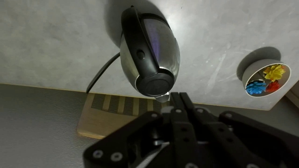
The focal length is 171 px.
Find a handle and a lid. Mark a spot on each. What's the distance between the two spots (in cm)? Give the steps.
Handle: pixel (132, 30), depth ≈ 30.7 cm
Lid: pixel (155, 85), depth ≈ 36.0 cm
Difference in the image plane ≈ 10.8 cm
Depth difference = 36.0 - 30.7 = 5.3 cm
Total distance = sqrt(difference in the image plane^2 + depth difference^2) = sqrt(10.8^2 + 5.3^2) = 12.0 cm
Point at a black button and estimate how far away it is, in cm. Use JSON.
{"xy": [140, 54], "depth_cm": 31.5}
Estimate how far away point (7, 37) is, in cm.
49.7
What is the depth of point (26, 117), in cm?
67.3
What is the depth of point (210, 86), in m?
0.69
